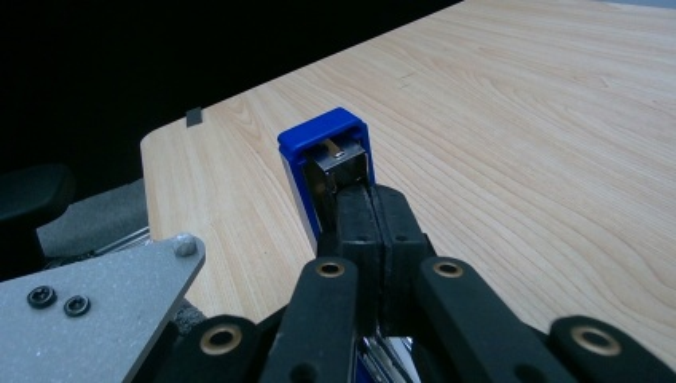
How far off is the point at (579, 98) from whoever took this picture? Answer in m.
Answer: Roughly 0.305 metres.
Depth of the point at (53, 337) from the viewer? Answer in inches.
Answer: Maybe 2.6 inches.
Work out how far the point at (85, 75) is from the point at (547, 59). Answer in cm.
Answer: They're about 103.5 centimetres apart.
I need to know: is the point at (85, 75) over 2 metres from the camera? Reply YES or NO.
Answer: NO
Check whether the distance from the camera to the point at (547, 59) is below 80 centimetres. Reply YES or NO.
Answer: YES
